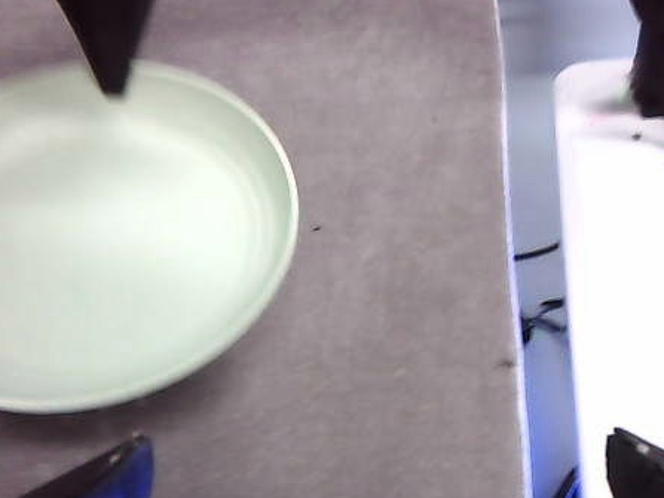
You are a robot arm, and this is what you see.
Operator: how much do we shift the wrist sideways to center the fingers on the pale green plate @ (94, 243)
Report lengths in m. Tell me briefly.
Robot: Roughly 0.154 m to the left.
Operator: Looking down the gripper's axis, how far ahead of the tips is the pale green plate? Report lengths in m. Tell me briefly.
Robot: 0.241 m ahead.
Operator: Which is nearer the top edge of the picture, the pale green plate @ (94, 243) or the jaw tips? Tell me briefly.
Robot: The pale green plate @ (94, 243) is nearer the top of the picture than the jaw tips.
